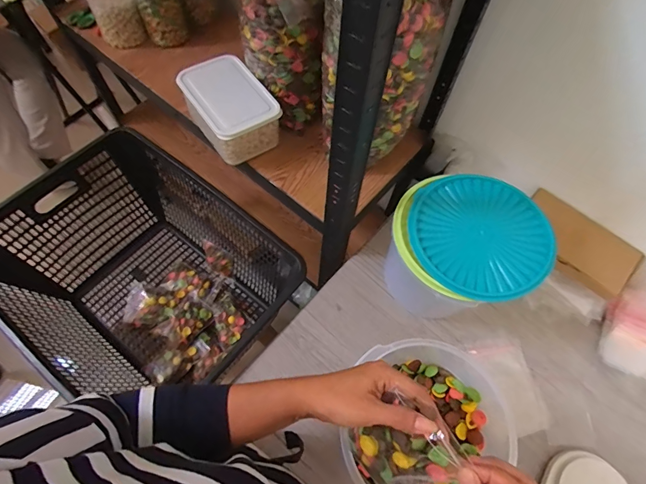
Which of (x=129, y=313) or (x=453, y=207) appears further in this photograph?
(x=129, y=313)

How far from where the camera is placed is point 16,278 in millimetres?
795

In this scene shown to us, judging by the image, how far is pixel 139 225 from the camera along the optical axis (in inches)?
39.93

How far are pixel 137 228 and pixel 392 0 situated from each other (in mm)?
909

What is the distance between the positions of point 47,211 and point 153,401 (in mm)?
637

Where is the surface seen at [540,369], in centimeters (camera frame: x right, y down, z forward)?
(38.9, 22.9, 67.9)

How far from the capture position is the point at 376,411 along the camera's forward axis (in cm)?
34.5

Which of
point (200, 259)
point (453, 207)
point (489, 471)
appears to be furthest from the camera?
point (200, 259)

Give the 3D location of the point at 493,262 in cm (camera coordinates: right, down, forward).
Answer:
(24.5, 3.0, 54.4)

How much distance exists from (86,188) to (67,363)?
382 mm

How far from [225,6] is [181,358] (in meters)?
0.89

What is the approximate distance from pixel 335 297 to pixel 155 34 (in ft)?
2.30

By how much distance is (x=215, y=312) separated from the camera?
946 millimetres

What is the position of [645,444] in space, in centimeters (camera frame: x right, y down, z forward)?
(53.3, 33.5, 62.5)

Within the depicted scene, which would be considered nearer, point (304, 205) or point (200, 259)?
point (304, 205)

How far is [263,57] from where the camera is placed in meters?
0.66

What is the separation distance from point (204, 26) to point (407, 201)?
0.69 meters

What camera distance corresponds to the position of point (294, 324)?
0.69 meters

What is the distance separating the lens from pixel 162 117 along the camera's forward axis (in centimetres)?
118.4

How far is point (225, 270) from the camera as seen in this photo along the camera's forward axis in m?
0.98

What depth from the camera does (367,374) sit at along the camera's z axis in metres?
0.36

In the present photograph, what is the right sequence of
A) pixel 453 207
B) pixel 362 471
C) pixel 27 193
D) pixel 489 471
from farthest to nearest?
1. pixel 27 193
2. pixel 453 207
3. pixel 362 471
4. pixel 489 471
